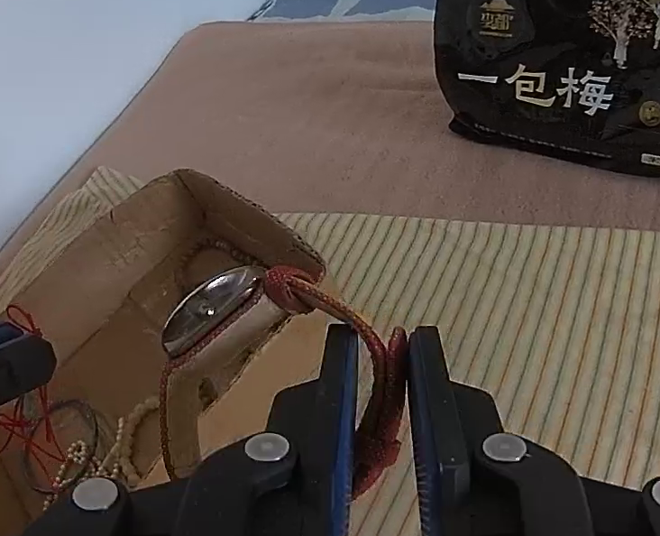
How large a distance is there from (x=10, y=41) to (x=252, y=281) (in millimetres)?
505

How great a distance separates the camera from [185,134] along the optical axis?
0.526 metres

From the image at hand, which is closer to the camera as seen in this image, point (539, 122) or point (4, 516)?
point (4, 516)

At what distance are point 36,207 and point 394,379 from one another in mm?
550

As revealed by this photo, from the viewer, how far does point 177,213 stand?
1.293ft

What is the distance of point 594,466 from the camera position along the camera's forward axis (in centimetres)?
23.4

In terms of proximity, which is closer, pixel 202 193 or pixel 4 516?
pixel 4 516

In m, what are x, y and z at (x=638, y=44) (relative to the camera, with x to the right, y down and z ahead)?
(0.193, -0.136, 0.288)

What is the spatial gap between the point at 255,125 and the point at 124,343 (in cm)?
23.9

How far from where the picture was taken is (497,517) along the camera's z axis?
0.069 m

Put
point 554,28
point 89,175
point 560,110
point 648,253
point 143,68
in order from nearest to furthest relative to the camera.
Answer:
point 648,253 < point 554,28 < point 560,110 < point 89,175 < point 143,68

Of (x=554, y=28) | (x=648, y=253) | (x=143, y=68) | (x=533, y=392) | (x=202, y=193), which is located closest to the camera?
(x=533, y=392)

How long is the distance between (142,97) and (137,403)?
40.0 centimetres

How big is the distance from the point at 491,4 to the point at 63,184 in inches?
17.68

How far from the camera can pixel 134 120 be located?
22.48 inches

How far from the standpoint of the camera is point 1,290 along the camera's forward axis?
17.75 inches

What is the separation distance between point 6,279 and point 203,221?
21.9cm

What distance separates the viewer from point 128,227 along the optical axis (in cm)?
37.6

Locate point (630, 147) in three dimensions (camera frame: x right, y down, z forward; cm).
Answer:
(19.9, -7.6, 32.3)

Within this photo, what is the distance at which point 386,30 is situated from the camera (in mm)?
541

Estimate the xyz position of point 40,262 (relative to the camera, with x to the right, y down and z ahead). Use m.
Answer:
(-0.262, 0.002, 0.455)

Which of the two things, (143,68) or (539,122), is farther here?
(143,68)

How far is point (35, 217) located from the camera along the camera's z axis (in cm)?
50.6
